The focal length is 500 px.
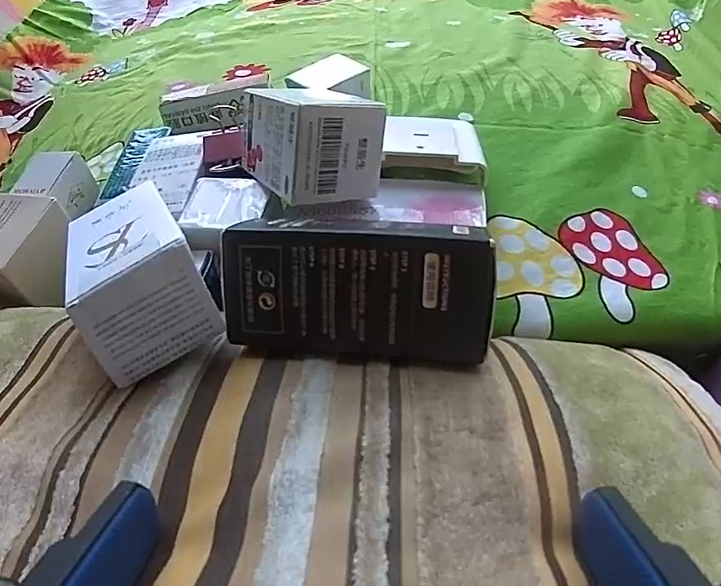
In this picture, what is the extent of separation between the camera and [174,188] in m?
0.235

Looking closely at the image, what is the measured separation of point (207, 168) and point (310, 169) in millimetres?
86

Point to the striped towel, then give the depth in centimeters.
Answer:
(360, 569), 8.8 centimeters

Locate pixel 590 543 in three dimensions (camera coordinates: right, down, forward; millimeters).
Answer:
(50, 54, 91)

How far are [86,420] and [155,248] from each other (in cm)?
5.6

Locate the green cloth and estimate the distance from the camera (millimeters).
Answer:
(646, 177), 271 millimeters

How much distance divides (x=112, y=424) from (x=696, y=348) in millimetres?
260

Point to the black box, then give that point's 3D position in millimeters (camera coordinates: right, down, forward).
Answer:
(360, 295), at (0, 1, 149)

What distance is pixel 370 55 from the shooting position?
1.240 ft

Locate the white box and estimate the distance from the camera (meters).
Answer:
(136, 283), 0.138 meters

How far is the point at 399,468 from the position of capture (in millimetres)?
112

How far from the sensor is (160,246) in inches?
5.48

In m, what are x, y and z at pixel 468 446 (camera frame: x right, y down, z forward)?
(0.027, 0.037, 0.118)

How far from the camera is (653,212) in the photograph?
0.832ft

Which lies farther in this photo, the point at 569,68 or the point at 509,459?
the point at 569,68

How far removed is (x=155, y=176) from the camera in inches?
9.59

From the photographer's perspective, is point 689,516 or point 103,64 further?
point 103,64

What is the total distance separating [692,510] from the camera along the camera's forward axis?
0.098 metres

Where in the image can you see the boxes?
(230,177)

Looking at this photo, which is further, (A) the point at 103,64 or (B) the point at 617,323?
(A) the point at 103,64

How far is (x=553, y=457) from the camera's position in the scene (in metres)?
0.116

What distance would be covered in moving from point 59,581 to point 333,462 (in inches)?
2.68
